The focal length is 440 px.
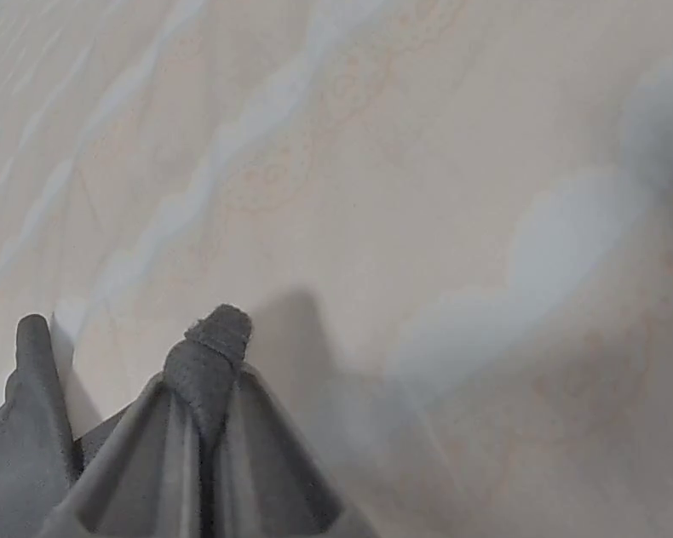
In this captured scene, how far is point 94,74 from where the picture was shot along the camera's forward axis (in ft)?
0.597

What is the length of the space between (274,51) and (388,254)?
0.072 m

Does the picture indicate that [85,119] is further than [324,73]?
Yes

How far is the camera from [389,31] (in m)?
0.102

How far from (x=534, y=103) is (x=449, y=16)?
0.101 feet

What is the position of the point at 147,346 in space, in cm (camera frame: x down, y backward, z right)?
(2.4, -12.1, -5.2)

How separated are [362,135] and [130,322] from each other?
0.286 ft

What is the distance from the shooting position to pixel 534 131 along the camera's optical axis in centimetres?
8.3

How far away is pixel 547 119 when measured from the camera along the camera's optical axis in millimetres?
82

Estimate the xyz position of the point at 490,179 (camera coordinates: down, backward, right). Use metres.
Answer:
(-0.016, -0.086, 0.030)

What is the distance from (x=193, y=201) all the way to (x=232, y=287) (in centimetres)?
3.2

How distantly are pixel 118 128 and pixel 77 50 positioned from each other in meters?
0.103

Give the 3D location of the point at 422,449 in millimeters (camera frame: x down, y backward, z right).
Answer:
(33, -84, 16)

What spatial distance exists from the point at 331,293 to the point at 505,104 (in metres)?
0.053

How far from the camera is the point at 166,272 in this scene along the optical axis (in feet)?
0.406

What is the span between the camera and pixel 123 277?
0.437 feet

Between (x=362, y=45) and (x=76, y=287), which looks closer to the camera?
(x=362, y=45)

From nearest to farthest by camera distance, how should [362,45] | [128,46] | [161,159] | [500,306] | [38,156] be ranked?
[500,306], [362,45], [161,159], [128,46], [38,156]

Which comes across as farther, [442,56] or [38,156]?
[38,156]

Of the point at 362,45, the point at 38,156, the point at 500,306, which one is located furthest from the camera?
the point at 38,156

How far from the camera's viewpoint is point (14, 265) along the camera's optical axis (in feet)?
0.586

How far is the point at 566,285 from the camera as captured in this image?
0.077 meters

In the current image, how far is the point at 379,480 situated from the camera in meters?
0.086
